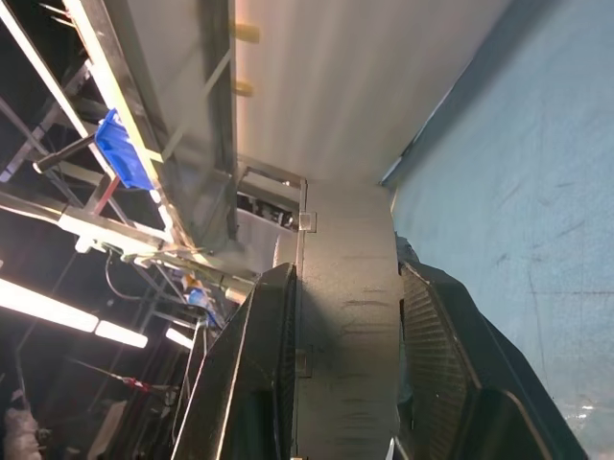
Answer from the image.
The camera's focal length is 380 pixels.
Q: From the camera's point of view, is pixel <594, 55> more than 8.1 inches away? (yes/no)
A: yes
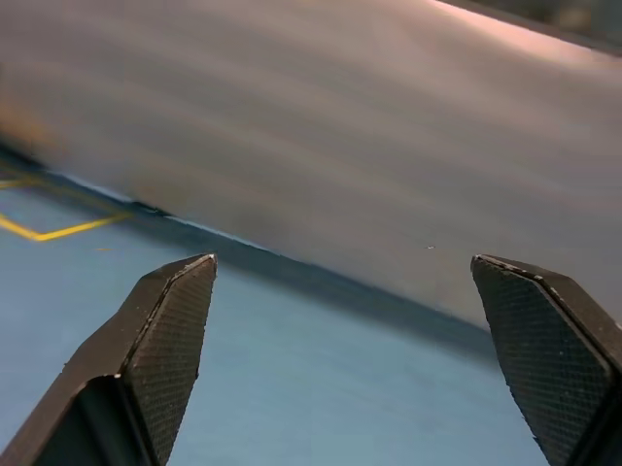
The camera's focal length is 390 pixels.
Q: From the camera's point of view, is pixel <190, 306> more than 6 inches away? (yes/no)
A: no
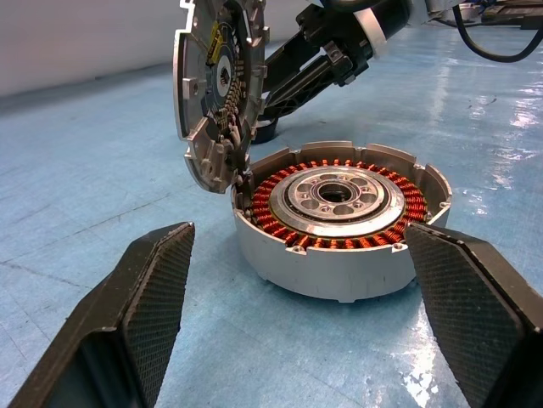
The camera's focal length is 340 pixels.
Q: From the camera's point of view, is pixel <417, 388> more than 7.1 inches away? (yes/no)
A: no
